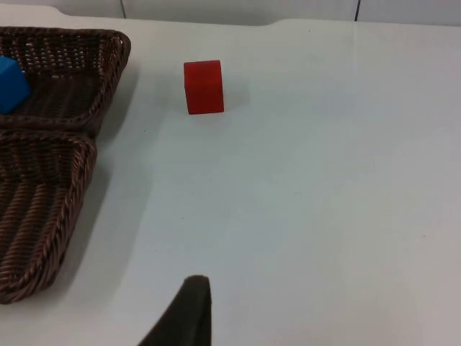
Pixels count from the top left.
**Question:** Would the blue cube at column 15, row 89 mostly fit inside a crop of the image's left half?
**Answer:** yes

**Question:** Counting objects from the left edge of the photo, would the red cube at column 202, row 75 be counted before the blue cube at column 15, row 89?
**Answer:** no

**Question:** Is the basket at column 47, row 166's pixel x-coordinate greater than half the image width?
**Answer:** no

